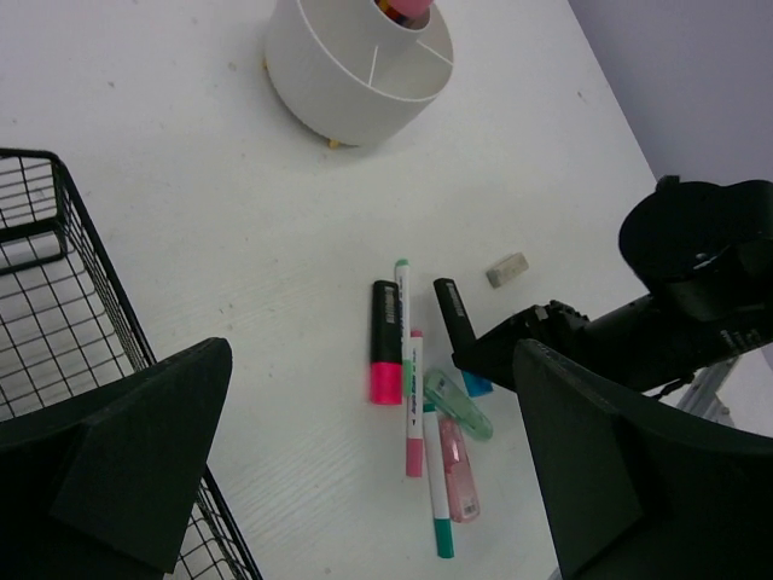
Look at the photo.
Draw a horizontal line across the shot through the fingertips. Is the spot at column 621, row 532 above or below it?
The spot at column 621, row 532 appears below the fingertips in the shot.
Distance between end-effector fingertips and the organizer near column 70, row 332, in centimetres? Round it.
The gap is 23 cm.
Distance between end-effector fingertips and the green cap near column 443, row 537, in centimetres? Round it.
The gap is 29 cm.
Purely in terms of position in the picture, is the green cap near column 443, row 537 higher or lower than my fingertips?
In the picture, the green cap near column 443, row 537 appears lower than the fingertips.
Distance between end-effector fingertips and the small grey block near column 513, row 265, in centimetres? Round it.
The gap is 38 cm.
